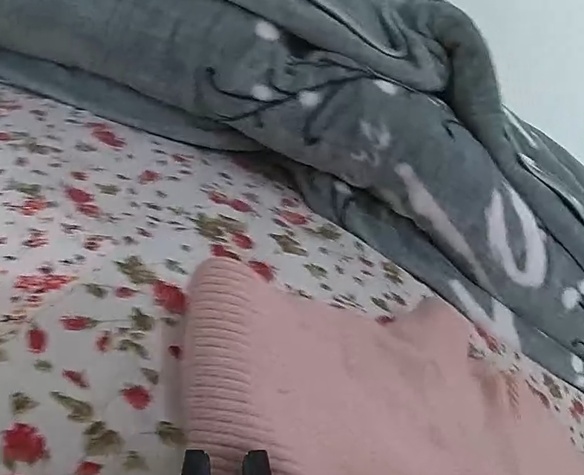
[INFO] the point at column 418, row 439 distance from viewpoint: 7.6 inches
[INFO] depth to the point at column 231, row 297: 6.5 inches
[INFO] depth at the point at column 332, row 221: 15.2 inches
